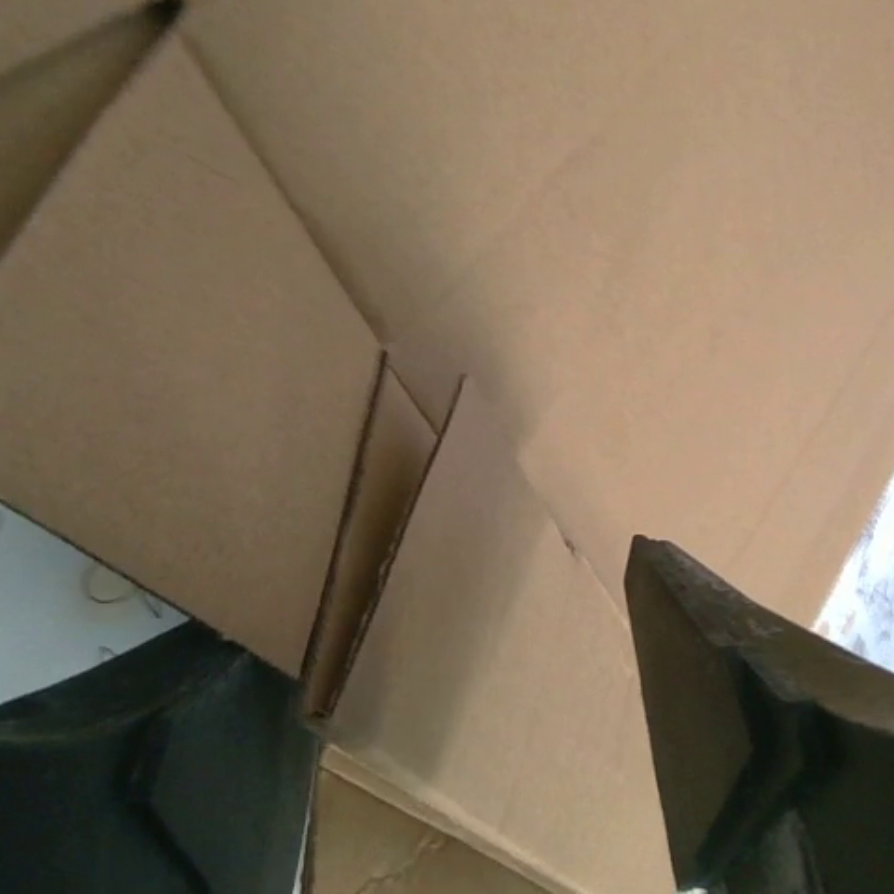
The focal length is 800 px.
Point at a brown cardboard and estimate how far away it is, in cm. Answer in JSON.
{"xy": [142, 395], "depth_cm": 8.2}
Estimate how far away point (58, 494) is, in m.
0.076
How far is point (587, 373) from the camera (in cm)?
17.8
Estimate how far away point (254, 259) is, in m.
0.094
